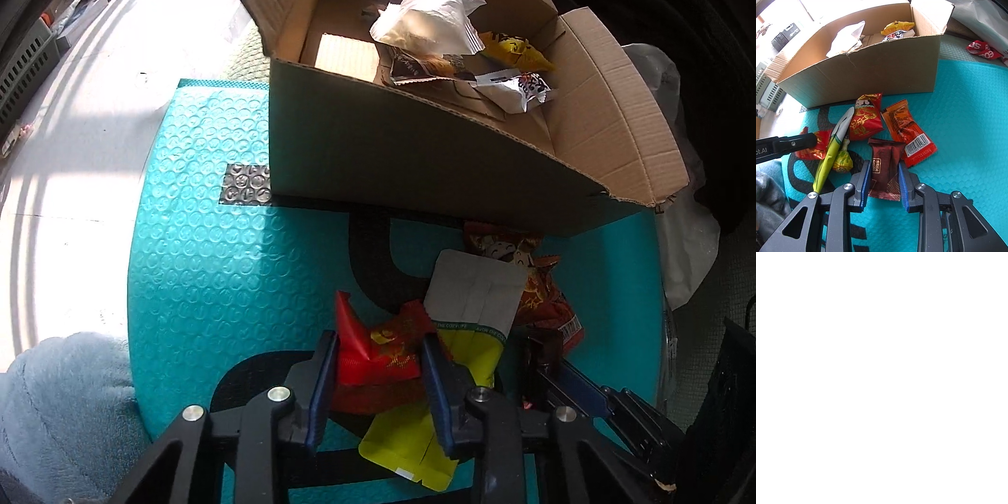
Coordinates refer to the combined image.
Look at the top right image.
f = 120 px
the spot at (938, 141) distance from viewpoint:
12.4 centimeters.
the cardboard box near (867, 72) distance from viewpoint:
11.8 centimeters.
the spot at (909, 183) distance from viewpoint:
8.0 centimeters.
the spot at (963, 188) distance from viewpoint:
9.7 centimeters.
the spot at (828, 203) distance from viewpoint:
6.1 centimeters.
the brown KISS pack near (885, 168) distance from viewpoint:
11.2 centimeters.
